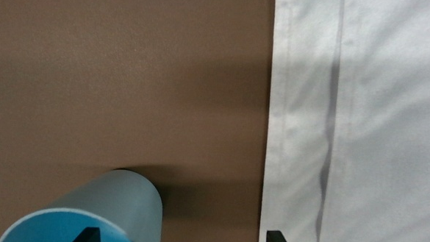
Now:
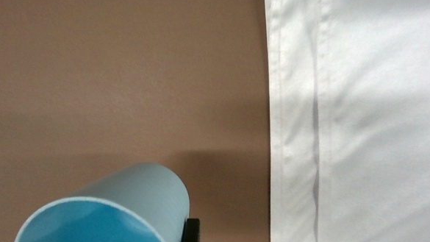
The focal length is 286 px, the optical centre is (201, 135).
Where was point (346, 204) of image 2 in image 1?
[362, 194]
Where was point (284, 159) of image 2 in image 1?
[287, 131]
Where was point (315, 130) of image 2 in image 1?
[333, 94]
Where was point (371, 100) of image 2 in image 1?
[414, 55]
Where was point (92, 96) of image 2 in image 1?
[17, 28]
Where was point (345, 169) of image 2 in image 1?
[366, 149]
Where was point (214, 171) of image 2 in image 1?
[190, 144]
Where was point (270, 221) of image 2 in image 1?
[260, 211]
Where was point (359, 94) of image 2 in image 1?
[399, 46]
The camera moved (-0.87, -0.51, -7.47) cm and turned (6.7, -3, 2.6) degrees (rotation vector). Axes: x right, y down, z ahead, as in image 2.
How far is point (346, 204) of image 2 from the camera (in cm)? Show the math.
Match in image 1: (362, 194)
Lens distortion: small
Corrected for the turn = (362, 194) rotated by (-6.7, 3, -2.6) degrees = (391, 224)
Disparity in x = 391 − 346 = 45 px
Pixels from centre = 391 − 201 = 190 px
Depth = (focal length × move right − pixels from centre × move ahead) / disparity = (286 × (-0.87) − 190 × (-7.47)) / 45 = (-248.82 − (-1419.3)) / 45 = 1170.48 / 45 = 26.0 cm
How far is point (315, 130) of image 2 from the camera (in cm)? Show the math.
Match in image 1: (333, 94)
Lens distortion: small
Corrected for the turn = (333, 94) rotated by (-6.7, 3, -2.6) degrees = (349, 121)
Disparity in x = 349 − 315 = 34 px
Pixels from centre = 349 − 201 = 148 px
Depth = (focal length × move right − pixels from centre × move ahead) / disparity = (286 × (-0.87) − 148 × (-7.47)) / 34 = (-248.82 − (-1105.56)) / 34 = 856.74 / 34 = 25.2 cm
